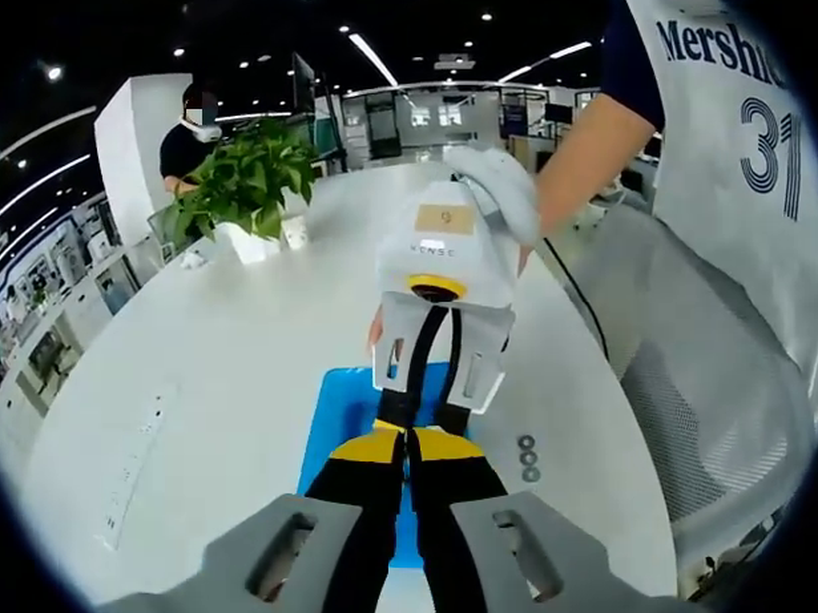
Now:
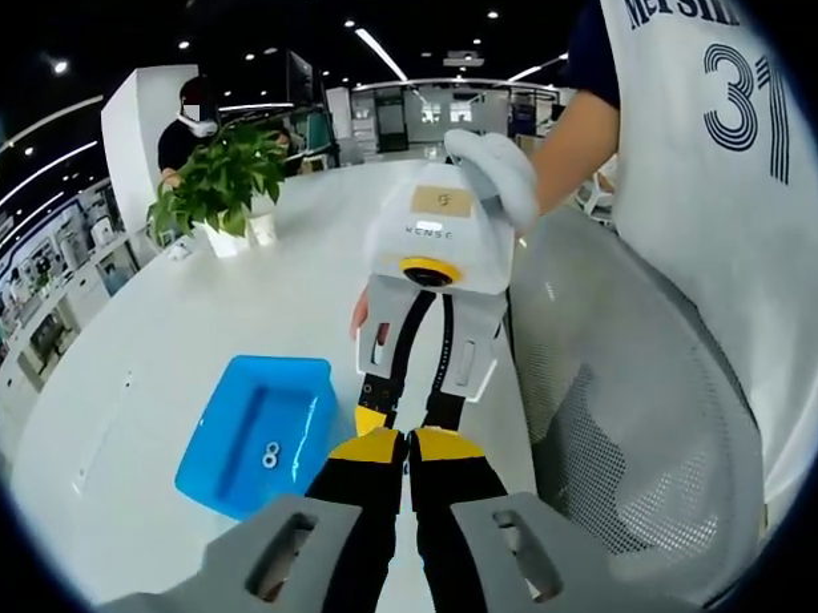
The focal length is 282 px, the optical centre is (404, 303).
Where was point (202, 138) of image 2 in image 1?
[207, 144]
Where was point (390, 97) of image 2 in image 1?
[380, 103]
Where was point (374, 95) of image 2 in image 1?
[364, 101]
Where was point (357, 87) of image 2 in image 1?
[347, 93]
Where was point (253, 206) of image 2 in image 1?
[287, 206]
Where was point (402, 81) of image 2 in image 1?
[392, 86]
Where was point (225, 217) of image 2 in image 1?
[258, 217]
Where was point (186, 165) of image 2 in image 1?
[204, 165]
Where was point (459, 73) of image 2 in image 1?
[450, 76]
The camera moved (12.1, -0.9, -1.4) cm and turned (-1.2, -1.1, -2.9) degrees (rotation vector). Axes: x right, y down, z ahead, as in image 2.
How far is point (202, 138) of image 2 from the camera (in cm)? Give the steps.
Same point in image 1: (207, 144)
Lens distortion: too large to triangulate
Estimated depth ≈ 104.3 cm
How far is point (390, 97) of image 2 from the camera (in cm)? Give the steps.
Same point in image 1: (380, 103)
Lens distortion: too large to triangulate
Estimated depth ≈ 461.7 cm
